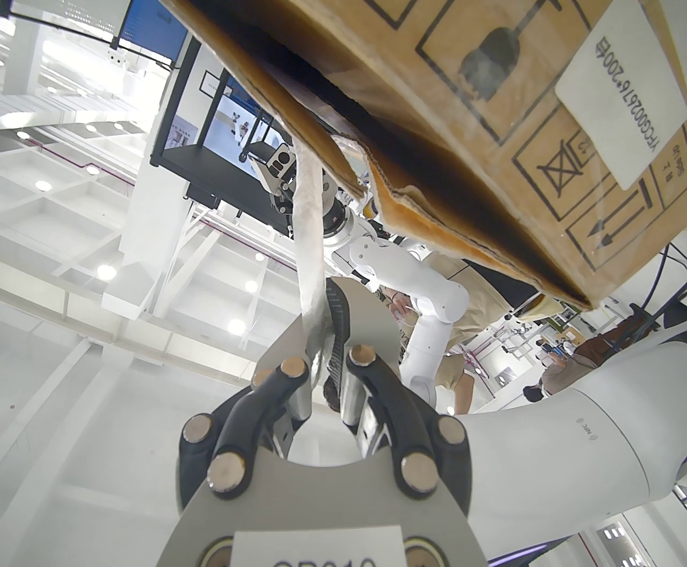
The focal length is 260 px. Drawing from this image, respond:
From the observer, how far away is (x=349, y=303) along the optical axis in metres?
0.099

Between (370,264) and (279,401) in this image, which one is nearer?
(279,401)

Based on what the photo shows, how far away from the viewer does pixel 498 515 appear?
1.224 ft

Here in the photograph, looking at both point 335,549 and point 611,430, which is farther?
point 611,430

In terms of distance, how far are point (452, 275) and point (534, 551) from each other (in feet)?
2.432

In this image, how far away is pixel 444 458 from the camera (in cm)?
6.3

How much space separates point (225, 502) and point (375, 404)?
41mm

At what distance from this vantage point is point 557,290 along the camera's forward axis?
0.106 meters

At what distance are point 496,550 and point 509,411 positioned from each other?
223 mm

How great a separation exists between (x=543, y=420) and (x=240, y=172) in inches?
44.55

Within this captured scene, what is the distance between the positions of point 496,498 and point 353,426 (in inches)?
18.66

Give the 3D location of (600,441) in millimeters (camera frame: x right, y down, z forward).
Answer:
(430, 248, 384)

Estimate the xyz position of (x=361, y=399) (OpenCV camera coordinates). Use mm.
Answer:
(8, 36, 81)

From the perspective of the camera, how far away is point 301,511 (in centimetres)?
5.1

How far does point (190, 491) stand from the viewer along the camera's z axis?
59 mm

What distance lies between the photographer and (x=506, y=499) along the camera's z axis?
0.384 meters

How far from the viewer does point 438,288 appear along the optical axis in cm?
54.8

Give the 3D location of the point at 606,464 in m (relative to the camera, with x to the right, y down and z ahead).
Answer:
(0.426, 0.277, 0.366)

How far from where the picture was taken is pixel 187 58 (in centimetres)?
61.1

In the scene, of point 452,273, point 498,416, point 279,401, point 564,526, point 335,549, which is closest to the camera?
point 335,549

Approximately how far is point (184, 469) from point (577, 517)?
60.2cm

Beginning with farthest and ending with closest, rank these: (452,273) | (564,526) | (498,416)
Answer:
(452,273) → (498,416) → (564,526)

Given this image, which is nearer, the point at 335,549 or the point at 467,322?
the point at 335,549
